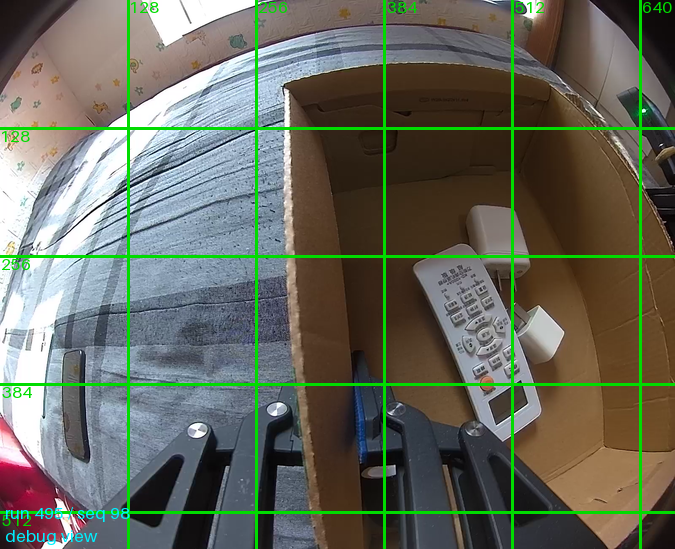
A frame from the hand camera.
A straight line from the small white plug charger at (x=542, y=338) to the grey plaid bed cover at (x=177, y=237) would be 34.9 cm long.
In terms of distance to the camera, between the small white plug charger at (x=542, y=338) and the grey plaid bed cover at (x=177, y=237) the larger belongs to the grey plaid bed cover.
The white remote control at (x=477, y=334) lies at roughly 14.1 cm from the camera.
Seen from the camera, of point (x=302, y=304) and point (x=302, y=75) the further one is point (x=302, y=75).
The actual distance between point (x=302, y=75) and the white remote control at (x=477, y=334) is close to 51.9 cm.
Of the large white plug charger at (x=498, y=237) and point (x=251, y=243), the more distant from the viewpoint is point (x=251, y=243).
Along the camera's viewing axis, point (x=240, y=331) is 19.2 cm out.
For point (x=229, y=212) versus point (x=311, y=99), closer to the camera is point (x=311, y=99).
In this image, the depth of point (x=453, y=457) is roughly 6.2 cm.
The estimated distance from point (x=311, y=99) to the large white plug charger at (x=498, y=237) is 15.6 cm.
